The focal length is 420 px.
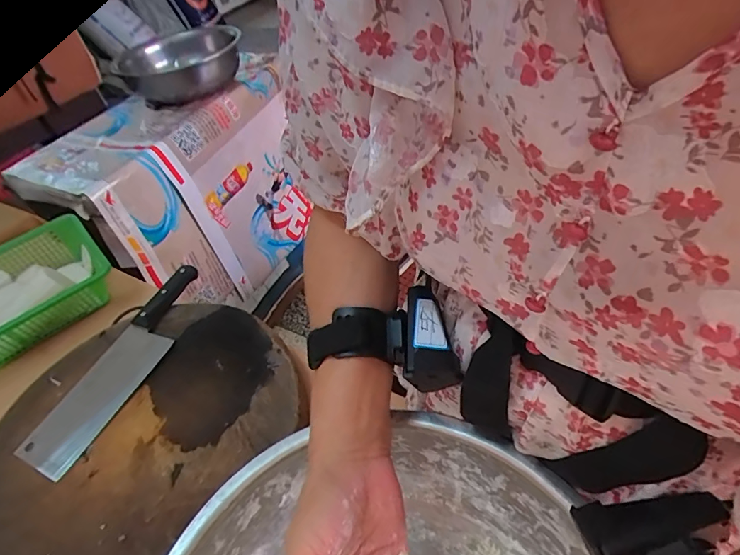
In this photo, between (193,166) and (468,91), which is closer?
(468,91)

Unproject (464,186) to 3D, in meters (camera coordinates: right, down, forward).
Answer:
(0.046, -0.044, 0.204)

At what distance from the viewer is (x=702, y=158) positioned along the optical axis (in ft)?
0.433

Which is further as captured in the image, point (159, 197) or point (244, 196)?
point (244, 196)

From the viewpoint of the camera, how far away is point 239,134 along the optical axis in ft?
3.740

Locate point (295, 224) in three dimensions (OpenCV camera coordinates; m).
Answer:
(-0.255, -0.182, 1.456)

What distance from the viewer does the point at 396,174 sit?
21.1cm

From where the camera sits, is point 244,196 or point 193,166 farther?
point 244,196

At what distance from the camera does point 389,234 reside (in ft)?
0.892

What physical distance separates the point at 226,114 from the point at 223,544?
1014 millimetres

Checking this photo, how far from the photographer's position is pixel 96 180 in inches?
35.54

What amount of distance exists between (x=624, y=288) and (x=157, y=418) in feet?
1.592

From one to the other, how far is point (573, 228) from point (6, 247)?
0.846 metres

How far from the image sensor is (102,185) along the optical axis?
0.892 m

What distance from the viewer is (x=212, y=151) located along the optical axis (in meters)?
1.062

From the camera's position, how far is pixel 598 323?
173 millimetres

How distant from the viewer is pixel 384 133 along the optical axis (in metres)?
0.204

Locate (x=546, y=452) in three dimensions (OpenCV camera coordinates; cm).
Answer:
(12.0, 11.9, 28.7)

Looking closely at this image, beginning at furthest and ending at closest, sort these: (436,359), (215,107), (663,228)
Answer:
(215,107) → (436,359) → (663,228)

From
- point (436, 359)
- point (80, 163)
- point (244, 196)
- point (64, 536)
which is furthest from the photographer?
point (244, 196)

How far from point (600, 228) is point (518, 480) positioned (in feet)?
0.804

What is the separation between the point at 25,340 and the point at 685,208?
77.8cm

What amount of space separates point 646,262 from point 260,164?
47.15 inches
